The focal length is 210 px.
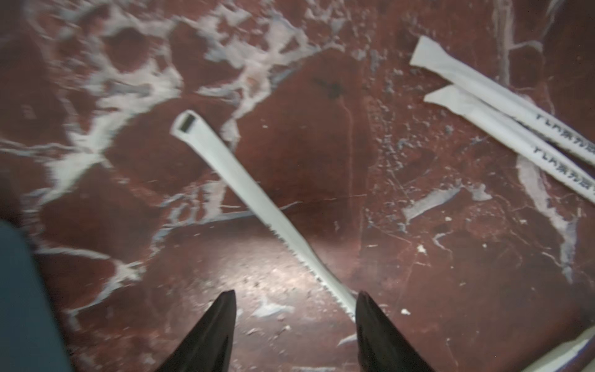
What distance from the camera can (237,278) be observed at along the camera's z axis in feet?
0.424

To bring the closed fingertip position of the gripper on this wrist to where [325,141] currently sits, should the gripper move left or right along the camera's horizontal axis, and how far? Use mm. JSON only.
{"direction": "right", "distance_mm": 18}

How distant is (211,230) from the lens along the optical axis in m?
0.125

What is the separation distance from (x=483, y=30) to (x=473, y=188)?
77 mm

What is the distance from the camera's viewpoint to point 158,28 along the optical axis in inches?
4.28

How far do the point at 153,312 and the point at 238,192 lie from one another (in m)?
0.095

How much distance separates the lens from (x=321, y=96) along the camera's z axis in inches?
4.43

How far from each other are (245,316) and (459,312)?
0.134 m

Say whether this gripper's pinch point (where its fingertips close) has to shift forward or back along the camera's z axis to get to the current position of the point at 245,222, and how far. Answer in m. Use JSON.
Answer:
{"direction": "forward", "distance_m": 0.029}

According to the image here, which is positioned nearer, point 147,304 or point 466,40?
point 466,40

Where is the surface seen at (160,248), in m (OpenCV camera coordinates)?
(-0.081, 0.037, 0.128)

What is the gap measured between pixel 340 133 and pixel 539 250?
0.442 ft

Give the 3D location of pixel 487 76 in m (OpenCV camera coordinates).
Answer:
(0.103, -0.052, 0.109)

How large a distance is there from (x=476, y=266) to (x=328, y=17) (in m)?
0.157

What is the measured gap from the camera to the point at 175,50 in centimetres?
11.0

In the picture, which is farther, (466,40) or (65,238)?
(65,238)

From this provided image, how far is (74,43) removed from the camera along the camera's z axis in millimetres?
110

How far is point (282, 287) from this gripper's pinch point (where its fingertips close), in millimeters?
37

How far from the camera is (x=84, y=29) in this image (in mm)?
109

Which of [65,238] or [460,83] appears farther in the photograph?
[65,238]

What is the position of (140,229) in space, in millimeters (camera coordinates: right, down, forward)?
(-92, 26, 126)

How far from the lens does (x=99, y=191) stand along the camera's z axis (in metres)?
0.123

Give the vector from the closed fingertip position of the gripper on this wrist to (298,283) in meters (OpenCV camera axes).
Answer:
(0.003, 0.007, 0.034)

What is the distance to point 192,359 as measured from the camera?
6.0 centimetres

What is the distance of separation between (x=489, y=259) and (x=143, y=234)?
20.9cm
